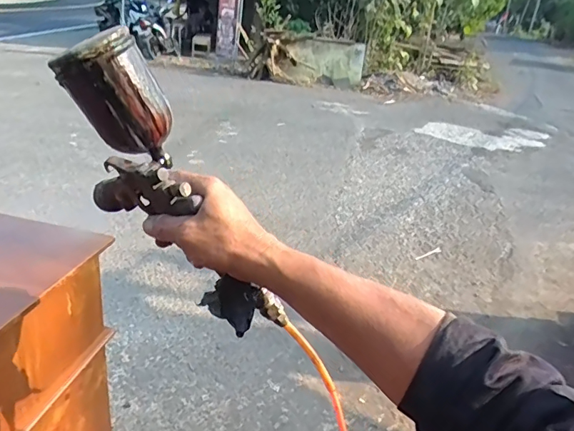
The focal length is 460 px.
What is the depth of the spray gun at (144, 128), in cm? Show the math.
Edge pixels: (77, 44), (238, 337)
True size ≈ 33.1 cm
Apparent size = √((238 - 77)² + (337 - 44)²) = 334 px
Distance from the camera = focal length · true size / apparent size = 460 · 33.1 / 334 = 45.6 cm
